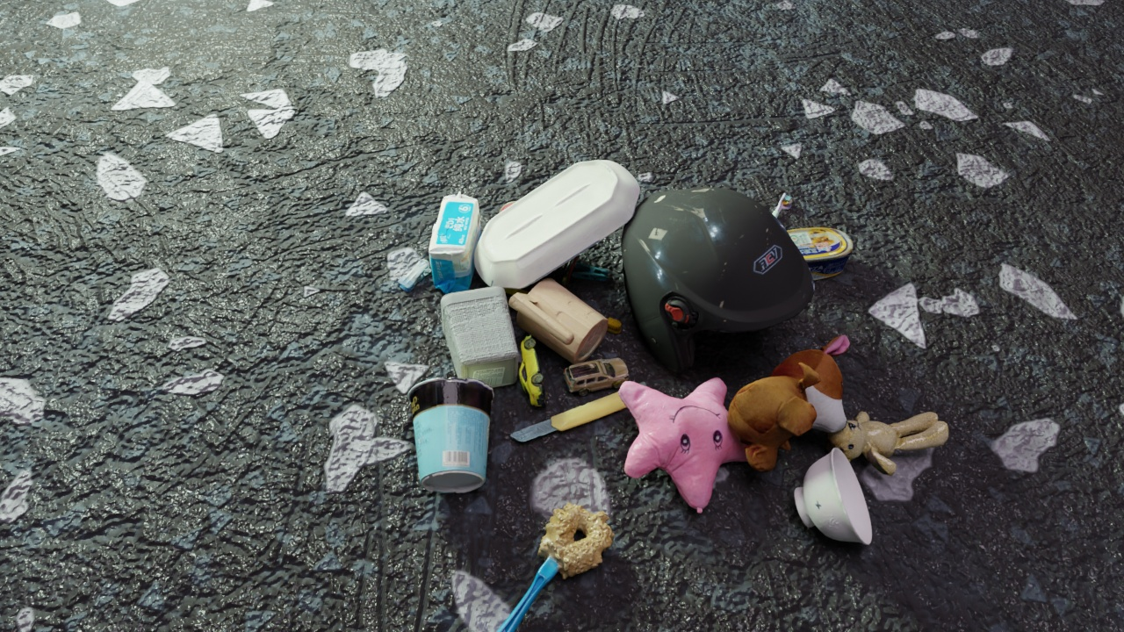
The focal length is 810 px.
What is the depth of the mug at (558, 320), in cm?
111.5
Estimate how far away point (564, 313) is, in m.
1.186
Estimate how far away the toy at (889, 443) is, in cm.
105.7
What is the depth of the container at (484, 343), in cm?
110.1
